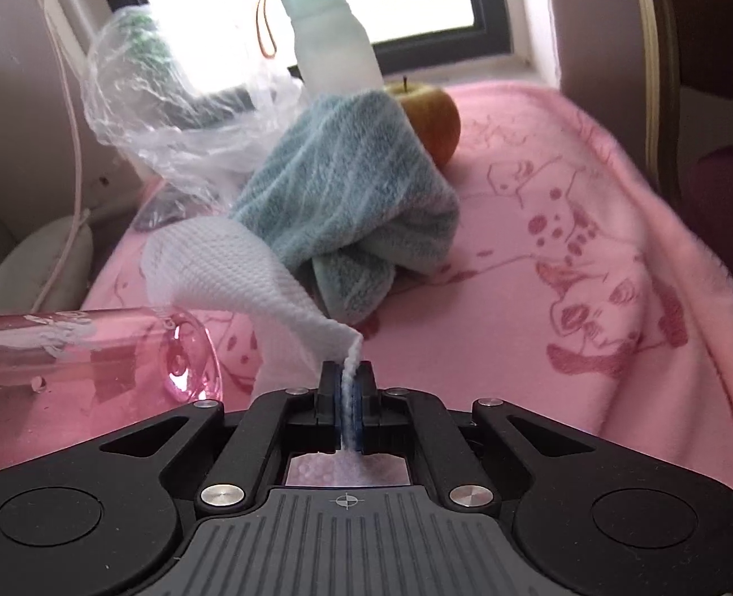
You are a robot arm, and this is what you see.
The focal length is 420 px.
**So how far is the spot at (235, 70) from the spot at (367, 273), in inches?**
Around 8.0 in.

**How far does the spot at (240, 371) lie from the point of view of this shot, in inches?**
I'd say 8.6 in.

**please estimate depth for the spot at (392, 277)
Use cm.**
Estimated at 21.9 cm.

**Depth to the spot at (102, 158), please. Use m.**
Depth: 0.418 m.

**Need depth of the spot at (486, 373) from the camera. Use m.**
Estimated at 0.178 m.

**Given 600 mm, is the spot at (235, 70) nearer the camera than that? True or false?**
True.

